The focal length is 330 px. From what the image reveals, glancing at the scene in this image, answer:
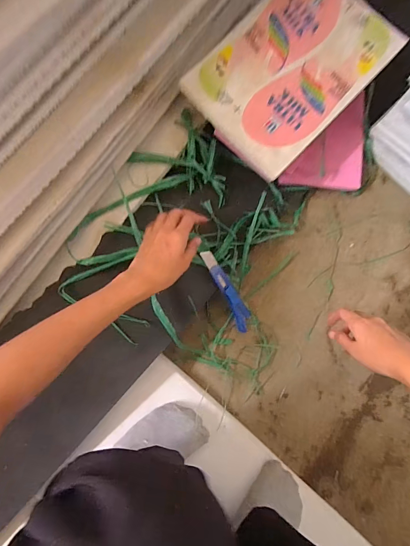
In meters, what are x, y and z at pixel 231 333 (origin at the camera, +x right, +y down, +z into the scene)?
(0.046, 0.107, 0.569)

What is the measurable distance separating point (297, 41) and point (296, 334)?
0.455m

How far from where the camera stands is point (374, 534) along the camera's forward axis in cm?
54.7

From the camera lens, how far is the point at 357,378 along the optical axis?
22.23 inches

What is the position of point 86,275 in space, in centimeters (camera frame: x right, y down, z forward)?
(-17.6, 0.5, 47.8)

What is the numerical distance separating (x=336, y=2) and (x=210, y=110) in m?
0.243

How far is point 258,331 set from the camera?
0.569 metres

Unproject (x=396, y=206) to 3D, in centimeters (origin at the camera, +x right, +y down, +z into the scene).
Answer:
(33.9, -11.7, 60.4)

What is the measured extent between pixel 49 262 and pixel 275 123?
40.0 centimetres

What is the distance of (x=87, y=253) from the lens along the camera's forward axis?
49.8 cm

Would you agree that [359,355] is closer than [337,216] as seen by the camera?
Yes

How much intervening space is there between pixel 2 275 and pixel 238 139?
39.4 cm

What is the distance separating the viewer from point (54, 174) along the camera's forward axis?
0.457 m

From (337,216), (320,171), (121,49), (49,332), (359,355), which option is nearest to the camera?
(49,332)

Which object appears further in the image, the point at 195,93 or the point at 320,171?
the point at 320,171

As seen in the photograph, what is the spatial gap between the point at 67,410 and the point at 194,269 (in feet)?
0.937

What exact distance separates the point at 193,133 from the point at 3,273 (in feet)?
1.160

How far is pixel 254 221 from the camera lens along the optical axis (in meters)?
0.541

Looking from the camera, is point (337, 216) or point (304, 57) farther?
point (337, 216)

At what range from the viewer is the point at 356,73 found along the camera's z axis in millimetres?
503

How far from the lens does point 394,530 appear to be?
55.1 centimetres

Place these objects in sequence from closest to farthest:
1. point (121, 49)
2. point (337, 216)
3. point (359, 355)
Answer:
1. point (359, 355)
2. point (121, 49)
3. point (337, 216)

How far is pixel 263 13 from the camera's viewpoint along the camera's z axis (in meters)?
0.502
